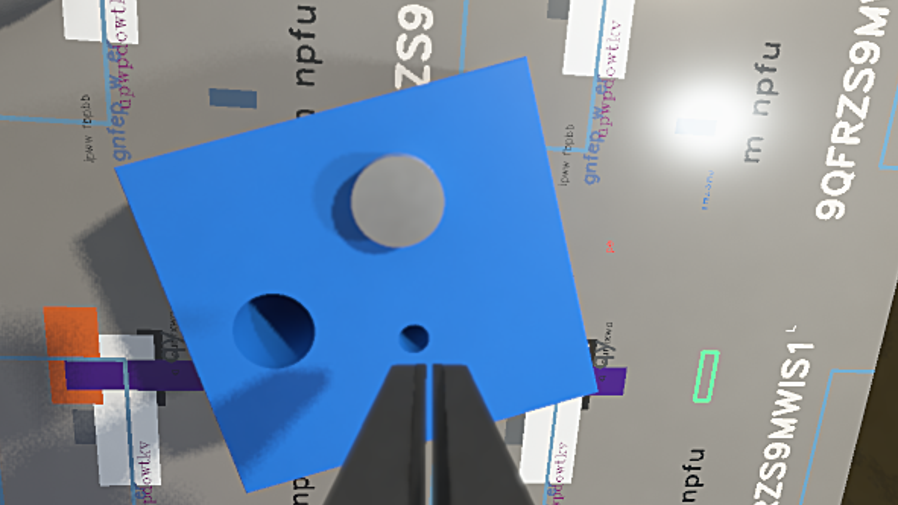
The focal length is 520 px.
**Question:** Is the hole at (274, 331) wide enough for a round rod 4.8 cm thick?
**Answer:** No

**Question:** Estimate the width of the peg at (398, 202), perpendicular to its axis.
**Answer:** Approximately 2.3 cm

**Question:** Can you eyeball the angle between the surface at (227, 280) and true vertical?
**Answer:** Approximately 90°

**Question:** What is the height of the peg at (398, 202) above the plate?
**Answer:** Approximately 0.8 cm

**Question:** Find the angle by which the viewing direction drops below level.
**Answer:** Approximately 72°

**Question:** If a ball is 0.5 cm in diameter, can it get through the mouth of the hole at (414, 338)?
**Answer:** Yes

